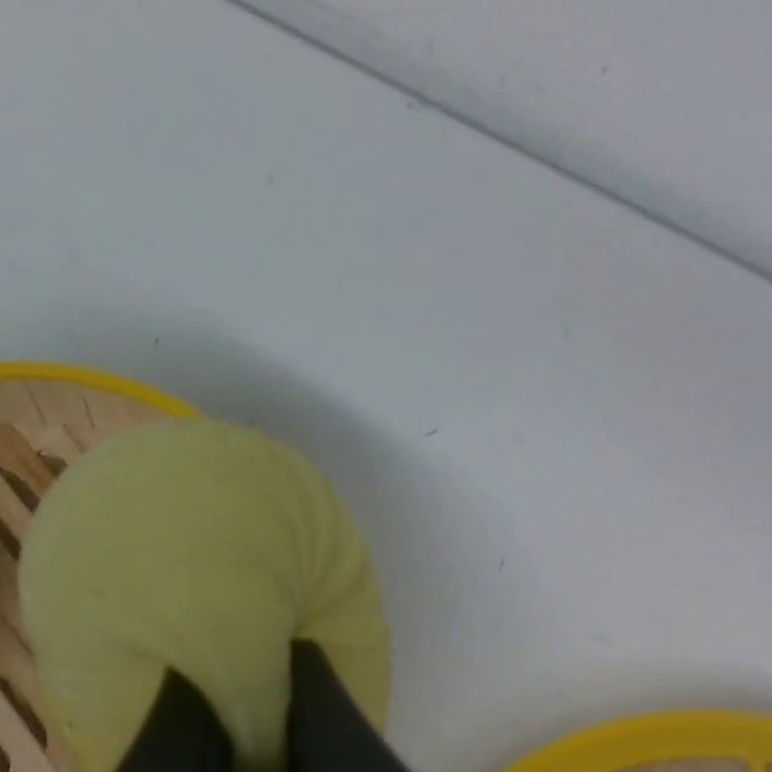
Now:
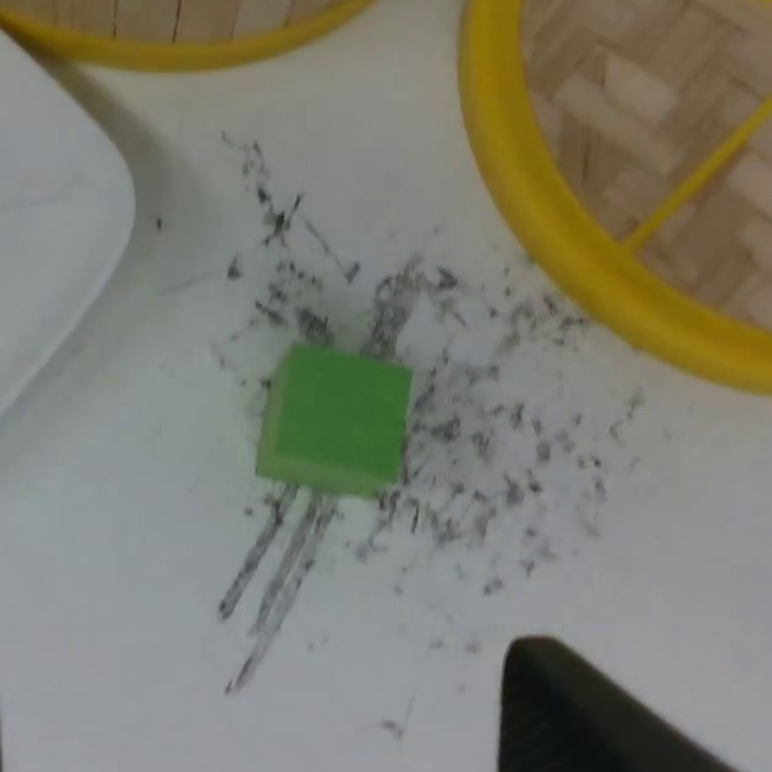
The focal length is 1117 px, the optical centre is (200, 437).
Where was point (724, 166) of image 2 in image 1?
out of view
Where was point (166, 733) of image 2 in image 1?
out of view
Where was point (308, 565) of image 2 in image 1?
out of view
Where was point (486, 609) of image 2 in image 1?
out of view
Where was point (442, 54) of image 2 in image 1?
out of view
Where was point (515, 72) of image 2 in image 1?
out of view
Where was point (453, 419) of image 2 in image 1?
out of view
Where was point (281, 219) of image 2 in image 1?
out of view
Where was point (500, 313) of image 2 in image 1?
out of view
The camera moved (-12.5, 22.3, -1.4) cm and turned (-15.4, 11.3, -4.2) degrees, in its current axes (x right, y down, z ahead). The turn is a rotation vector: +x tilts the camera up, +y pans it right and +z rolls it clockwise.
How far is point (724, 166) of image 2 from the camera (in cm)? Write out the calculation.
Same point in image 1: out of view, so can't triangulate
Depth by eye ≈ 34.7 cm
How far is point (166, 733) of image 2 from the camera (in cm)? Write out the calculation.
Same point in image 1: out of view, so can't triangulate
Depth by eye ≈ 31.7 cm
